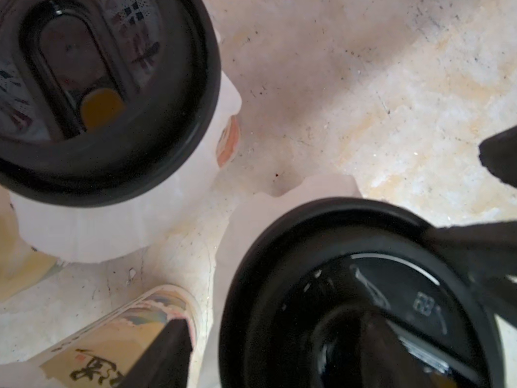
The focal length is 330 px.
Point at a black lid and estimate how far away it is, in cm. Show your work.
Position in the image: (341, 259)
Edge pixels: (222, 324), (491, 318)
Size in pixels = √((491 - 222)² + (324 - 318)²) = 269 px
Real size ≈ 8.0 cm
Distance from the camera = focal length · real size / size in pixels = 330 · 8.0 / 269 = 9.8 cm
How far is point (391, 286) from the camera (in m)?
0.097
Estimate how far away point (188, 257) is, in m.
0.280
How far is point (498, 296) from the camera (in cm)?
9.5
